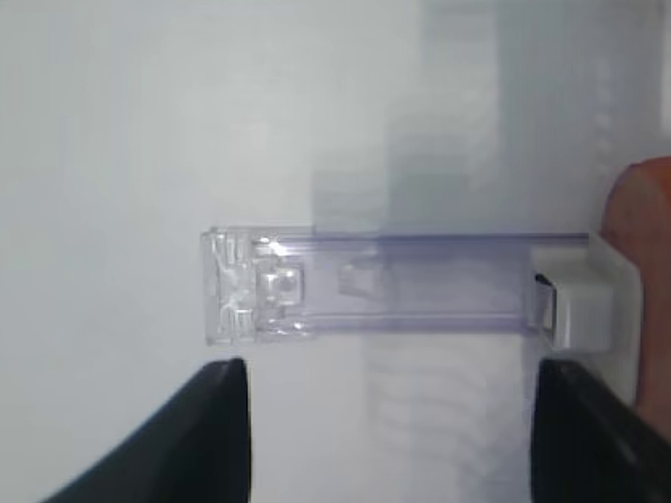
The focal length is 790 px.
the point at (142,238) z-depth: 27 centimetres
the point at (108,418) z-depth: 28 centimetres
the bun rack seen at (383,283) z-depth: 26 centimetres
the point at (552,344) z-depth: 22 centimetres
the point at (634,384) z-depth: 20 centimetres
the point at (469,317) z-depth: 26 centimetres
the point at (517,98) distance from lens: 25 centimetres
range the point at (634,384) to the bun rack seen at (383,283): 9 centimetres
